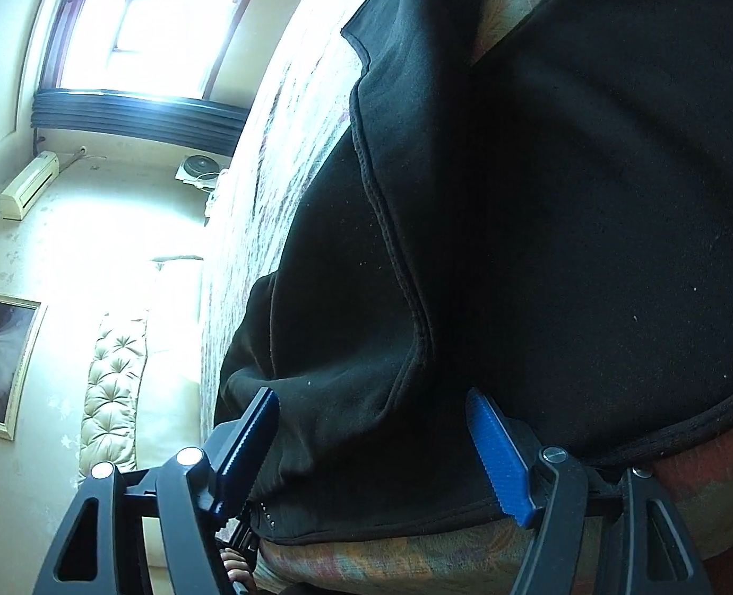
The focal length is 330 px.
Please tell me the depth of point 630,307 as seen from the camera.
Maybe 0.071 m.
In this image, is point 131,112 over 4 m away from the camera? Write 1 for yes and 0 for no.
0
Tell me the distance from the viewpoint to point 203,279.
That's 1.510 m.
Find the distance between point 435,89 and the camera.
About 0.114 m from the camera.
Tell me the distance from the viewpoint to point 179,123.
I'd estimate 2.380 m.
